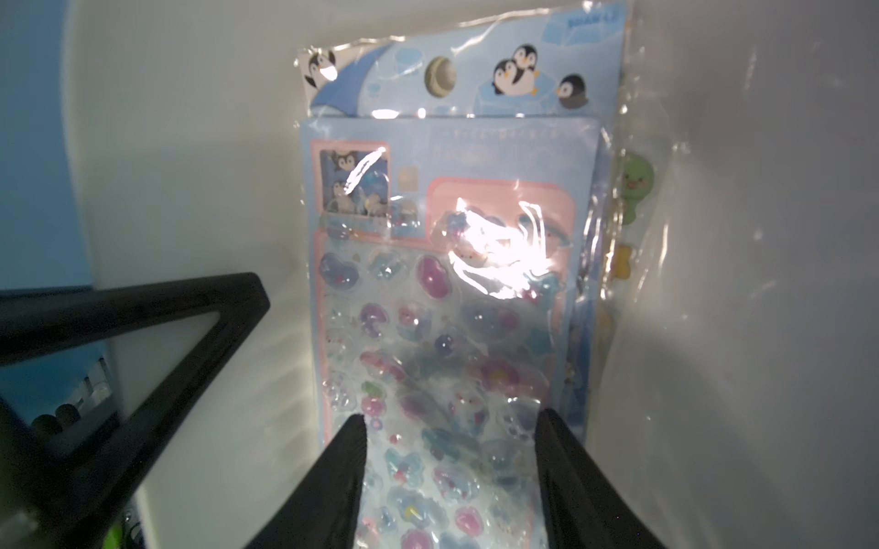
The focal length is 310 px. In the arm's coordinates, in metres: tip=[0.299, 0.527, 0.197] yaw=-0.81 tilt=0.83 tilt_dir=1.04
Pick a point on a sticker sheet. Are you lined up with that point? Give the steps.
Sticker sheet: at (514, 76)
Where the gripper would land if lowered vertically: (462, 434)
Gap right in the image: about 0.026 m
Gap up in the image: about 0.083 m
Image right, in the arm's axes = (cos(yaw), sin(yaw)) = (cos(-0.81), sin(-0.81)) = (0.689, -0.724)
Image up, in the arm's axes = (-sin(yaw), cos(yaw)) = (0.724, 0.689)
Move = gap right * image right + gap up * image up = 0.026 * (0.689, -0.724) + 0.083 * (0.724, 0.689) = (0.078, 0.038) m
New position = tip + move = (0.299, 0.527) + (0.078, 0.038) = (0.377, 0.565) m
Distance to move = sqrt(0.078^2 + 0.038^2) = 0.087 m
Lined up (within 0.02 m)? 0.087 >= 0.02, so no
